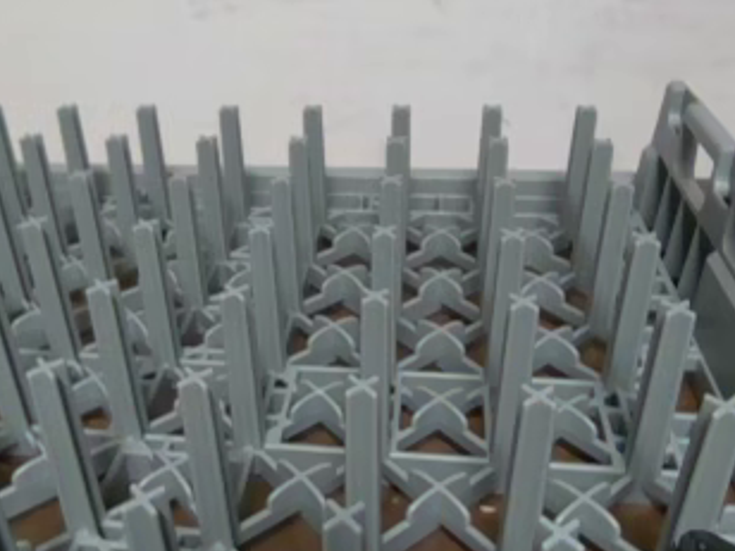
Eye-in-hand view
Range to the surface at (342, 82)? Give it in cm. ~59.1 cm.
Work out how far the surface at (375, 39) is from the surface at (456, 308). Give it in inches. ~9.6 in.
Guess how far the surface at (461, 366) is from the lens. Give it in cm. ~37.8 cm.
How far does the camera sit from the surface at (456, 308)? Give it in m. ~0.427 m.
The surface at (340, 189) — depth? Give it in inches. ~21.2 in.
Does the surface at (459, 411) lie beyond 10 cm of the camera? Yep.
